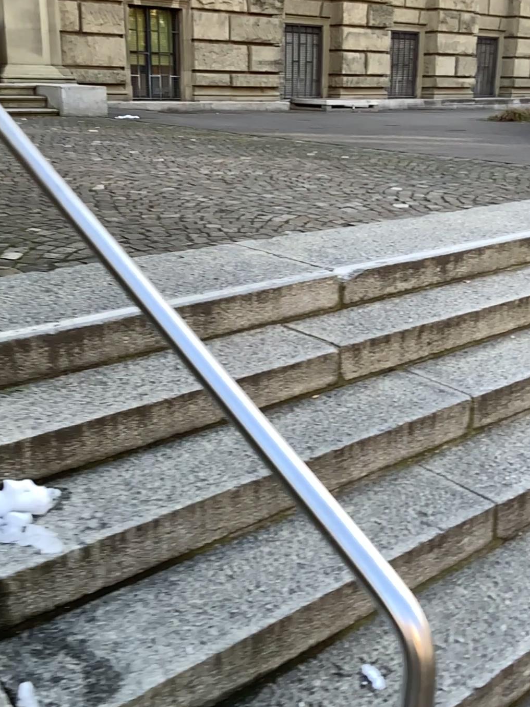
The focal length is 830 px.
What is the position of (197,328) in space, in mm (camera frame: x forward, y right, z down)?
(2810, -226, -84)

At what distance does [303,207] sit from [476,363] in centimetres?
169

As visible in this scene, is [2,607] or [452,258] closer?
[2,607]

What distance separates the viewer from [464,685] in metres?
1.91

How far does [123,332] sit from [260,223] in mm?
1585

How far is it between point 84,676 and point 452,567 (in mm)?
1091

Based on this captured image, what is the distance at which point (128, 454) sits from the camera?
230 centimetres

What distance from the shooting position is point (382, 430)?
257cm

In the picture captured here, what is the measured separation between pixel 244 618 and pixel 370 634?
36 centimetres

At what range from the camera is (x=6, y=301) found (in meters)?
2.71

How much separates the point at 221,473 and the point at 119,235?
1.68m

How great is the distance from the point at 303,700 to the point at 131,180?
3.66 m

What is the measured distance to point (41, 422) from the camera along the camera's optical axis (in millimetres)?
2188

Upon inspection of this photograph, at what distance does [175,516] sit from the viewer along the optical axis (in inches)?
81.9

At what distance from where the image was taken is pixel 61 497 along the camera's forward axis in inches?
82.2

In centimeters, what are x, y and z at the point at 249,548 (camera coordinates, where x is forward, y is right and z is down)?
(218, -4, 51)

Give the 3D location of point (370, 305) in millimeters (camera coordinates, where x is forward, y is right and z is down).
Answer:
(3241, 415, -190)

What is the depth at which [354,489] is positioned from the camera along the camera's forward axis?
2403mm

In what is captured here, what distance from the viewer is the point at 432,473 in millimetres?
2579
